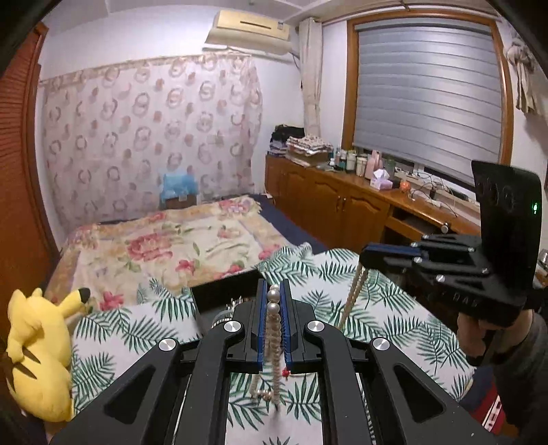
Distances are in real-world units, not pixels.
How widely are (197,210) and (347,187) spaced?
41.91 inches

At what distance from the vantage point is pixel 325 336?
72 mm

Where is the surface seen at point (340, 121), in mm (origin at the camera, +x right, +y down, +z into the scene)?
(649, -1094, 1774)

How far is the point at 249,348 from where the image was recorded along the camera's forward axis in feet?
0.235

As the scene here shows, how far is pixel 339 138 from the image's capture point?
1847 mm

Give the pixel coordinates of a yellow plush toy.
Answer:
(38,349)

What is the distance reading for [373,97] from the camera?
56.76 inches

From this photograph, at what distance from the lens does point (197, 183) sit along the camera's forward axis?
198.6cm

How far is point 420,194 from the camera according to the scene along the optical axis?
1.252 meters

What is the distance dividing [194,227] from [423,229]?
1389 millimetres

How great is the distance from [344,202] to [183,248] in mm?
1133

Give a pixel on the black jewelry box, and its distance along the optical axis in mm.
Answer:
(223, 294), 354 mm

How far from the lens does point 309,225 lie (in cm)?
188.7

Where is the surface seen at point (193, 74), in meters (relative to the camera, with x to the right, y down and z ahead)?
(-0.752, -1.487, 1.446)

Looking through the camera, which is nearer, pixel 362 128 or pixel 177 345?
pixel 177 345

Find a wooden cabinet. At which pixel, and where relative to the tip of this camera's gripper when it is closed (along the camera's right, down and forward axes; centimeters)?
[345, 203], offset (52.8, -25.1, 135.0)

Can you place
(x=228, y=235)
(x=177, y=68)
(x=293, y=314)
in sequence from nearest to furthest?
1. (x=293, y=314)
2. (x=228, y=235)
3. (x=177, y=68)

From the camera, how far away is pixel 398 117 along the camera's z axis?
1320mm

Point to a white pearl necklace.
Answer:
(273, 310)

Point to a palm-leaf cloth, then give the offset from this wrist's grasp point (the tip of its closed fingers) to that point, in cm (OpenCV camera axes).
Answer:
(394,318), offset (24.1, 13.6, 21.6)

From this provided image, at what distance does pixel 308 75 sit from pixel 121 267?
2.278 metres

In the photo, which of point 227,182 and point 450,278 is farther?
point 227,182
